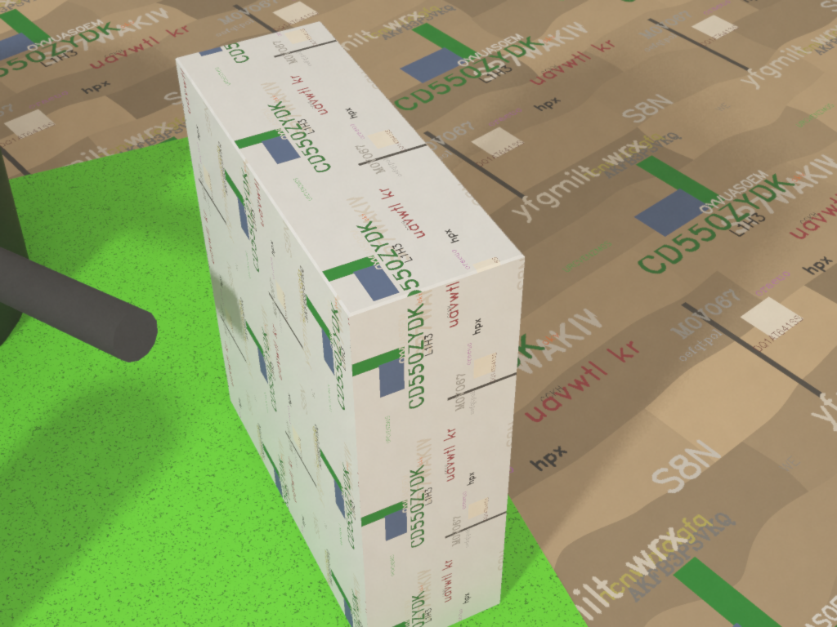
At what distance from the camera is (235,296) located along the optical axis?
0.540 meters

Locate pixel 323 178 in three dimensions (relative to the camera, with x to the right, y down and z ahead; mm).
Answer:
(-34, -48, 439)

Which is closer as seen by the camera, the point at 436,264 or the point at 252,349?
the point at 436,264

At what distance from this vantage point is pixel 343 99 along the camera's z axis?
47.5cm

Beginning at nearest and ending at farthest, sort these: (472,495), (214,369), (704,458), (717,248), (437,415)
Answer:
(437,415) → (472,495) → (704,458) → (214,369) → (717,248)

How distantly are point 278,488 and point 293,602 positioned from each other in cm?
6.4

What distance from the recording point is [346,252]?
0.409 metres

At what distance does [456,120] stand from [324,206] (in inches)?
16.22

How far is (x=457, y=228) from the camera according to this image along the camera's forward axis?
0.418m

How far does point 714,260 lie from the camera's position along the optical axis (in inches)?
28.32

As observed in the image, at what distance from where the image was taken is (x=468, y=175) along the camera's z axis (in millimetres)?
779

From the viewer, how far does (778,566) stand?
1.850 feet

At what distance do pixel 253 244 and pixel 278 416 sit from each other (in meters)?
0.096

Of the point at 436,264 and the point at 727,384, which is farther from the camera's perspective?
the point at 727,384

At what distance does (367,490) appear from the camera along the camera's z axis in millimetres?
450

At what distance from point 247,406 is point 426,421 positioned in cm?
18.2

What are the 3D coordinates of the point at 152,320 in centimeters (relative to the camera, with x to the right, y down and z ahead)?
(-10.5, 0.3, 48.6)
